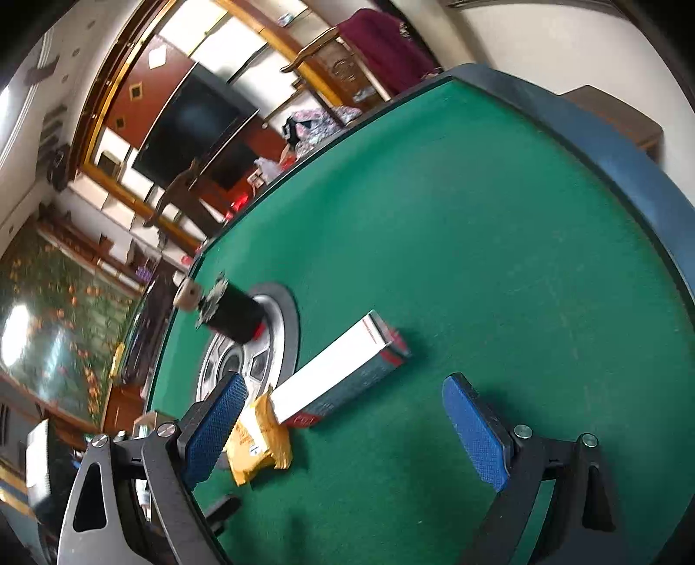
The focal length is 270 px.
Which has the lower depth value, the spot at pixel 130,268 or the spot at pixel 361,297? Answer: spot at pixel 361,297
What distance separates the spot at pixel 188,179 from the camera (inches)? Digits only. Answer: 39.4
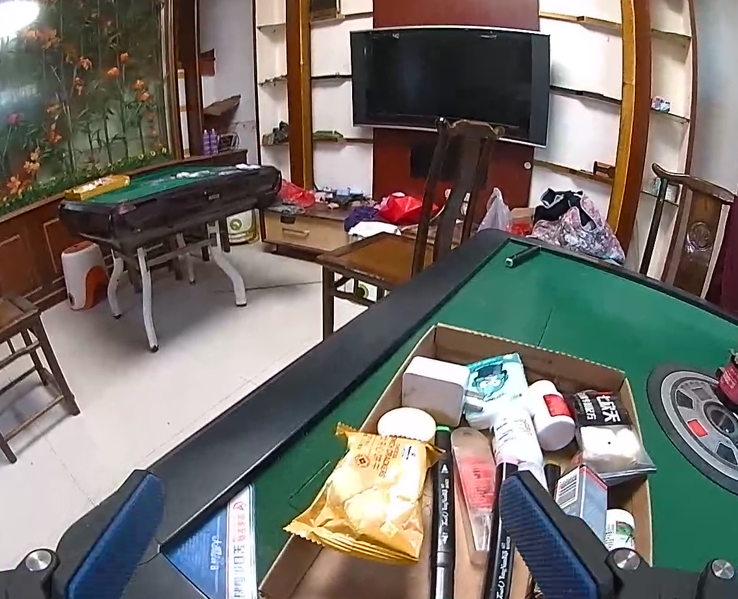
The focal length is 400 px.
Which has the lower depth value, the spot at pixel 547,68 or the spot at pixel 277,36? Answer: spot at pixel 547,68
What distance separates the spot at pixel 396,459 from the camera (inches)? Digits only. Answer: 7.5
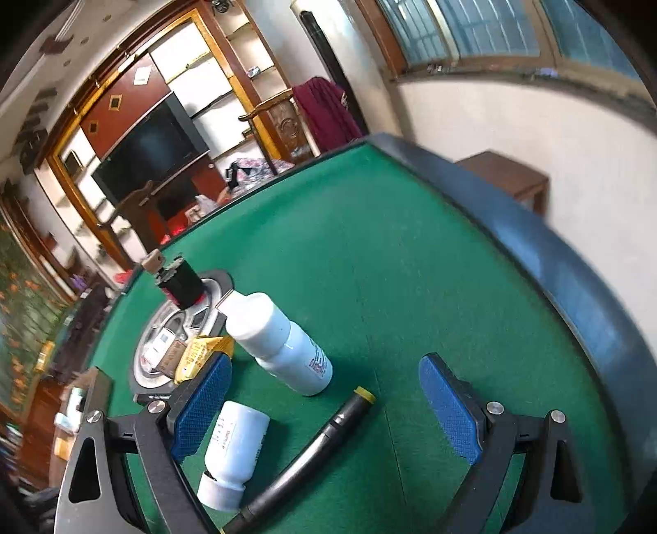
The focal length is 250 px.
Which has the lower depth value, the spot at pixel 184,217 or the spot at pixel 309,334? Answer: spot at pixel 309,334
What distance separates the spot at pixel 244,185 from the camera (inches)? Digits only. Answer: 69.5
